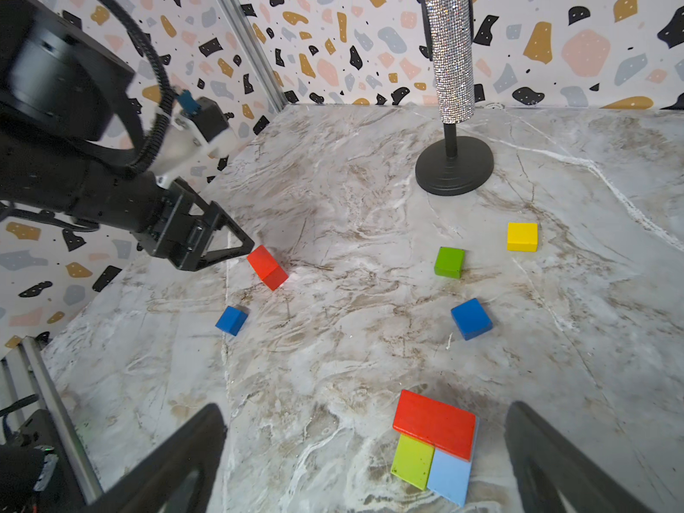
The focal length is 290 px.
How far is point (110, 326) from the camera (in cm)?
48.3
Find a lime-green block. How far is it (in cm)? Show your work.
Location: (412, 460)
Endpoints: (394, 457), (431, 466)
Span in pixels = √((431 − 394)² + (466 − 457)²) = 38 px
Real span ≈ 3.0 cm
Distance = focal length × real span / span in pixels = 290 × 3.0 / 38 = 22.9 cm
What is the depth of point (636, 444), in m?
0.216
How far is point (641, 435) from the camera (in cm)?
21.8
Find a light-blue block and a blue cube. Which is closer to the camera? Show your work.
Light-blue block: at (450, 477), depth ≈ 22.7 cm
Blue cube: at (472, 319), depth ≈ 29.1 cm
Comparison: 22.7 < 29.1
Answer: light-blue block
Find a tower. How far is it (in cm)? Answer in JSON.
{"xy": [434, 424], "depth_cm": 22.5}
